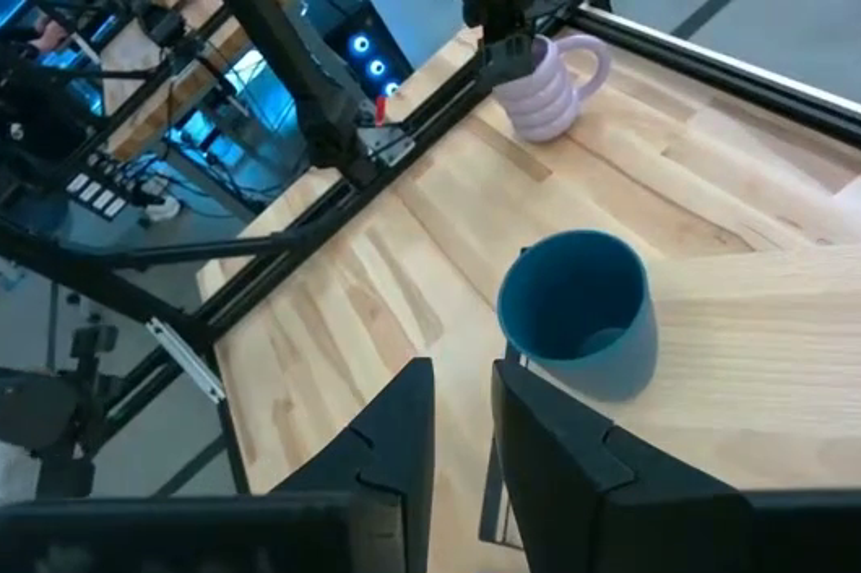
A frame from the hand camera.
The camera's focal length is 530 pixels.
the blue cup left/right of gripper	right
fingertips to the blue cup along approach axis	0.217 meters
